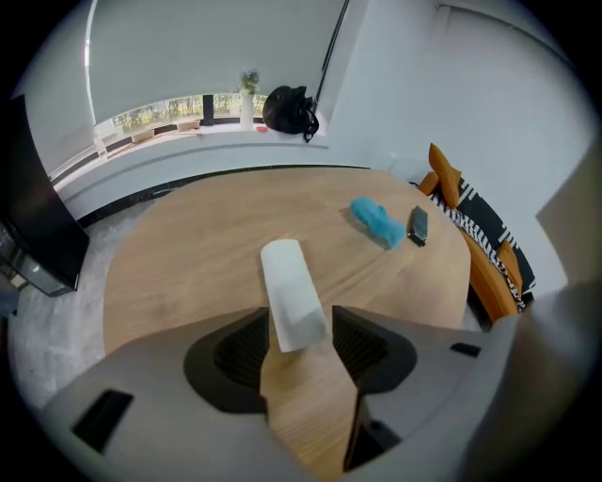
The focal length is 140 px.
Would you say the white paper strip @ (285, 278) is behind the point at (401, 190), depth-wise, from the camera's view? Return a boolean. False
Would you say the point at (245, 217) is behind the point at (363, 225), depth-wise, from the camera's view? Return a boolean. False
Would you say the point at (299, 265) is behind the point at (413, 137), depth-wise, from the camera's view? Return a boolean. False
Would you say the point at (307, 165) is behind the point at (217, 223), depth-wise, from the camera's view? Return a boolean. True
